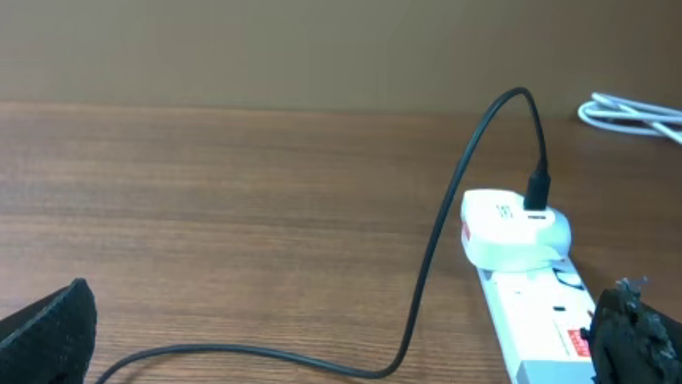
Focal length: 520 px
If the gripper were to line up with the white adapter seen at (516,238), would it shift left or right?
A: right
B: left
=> A
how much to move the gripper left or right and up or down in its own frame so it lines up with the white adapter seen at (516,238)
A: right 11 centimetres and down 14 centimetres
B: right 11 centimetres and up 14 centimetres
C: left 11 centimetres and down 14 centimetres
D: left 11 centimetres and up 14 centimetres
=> A
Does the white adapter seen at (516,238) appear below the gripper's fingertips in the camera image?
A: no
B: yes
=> A
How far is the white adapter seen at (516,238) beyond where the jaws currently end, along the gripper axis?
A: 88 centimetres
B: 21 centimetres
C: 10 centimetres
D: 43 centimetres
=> B
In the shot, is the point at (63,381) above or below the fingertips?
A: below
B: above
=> A
